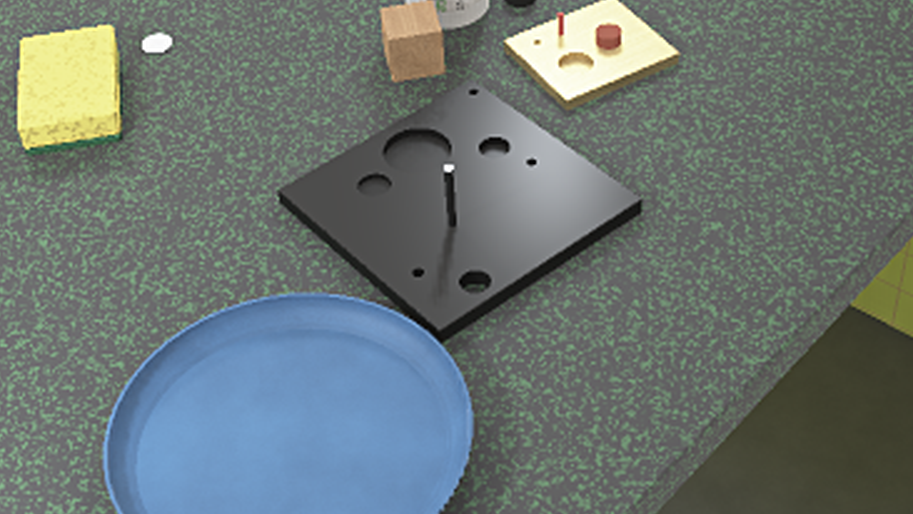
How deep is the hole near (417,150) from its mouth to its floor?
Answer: 0.007 m
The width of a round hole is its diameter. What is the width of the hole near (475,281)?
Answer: 0.019 m
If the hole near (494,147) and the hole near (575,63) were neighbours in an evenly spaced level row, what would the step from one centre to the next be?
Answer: 0.107 m
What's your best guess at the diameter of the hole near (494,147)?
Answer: 0.021 m
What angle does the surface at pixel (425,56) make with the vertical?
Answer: 0°
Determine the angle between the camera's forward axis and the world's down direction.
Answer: 45°
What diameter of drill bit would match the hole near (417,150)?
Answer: 0.046 m
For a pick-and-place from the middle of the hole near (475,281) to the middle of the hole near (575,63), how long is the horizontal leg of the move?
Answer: 0.223 m
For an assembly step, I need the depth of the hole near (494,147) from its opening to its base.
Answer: 0.006 m
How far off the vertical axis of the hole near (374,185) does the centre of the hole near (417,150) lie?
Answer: 0.042 m
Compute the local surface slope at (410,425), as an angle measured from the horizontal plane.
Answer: 0°
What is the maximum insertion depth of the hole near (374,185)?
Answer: 0.004 m
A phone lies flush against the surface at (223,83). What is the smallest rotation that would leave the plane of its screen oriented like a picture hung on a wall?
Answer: 90°
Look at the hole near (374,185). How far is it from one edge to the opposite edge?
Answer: 0.022 m
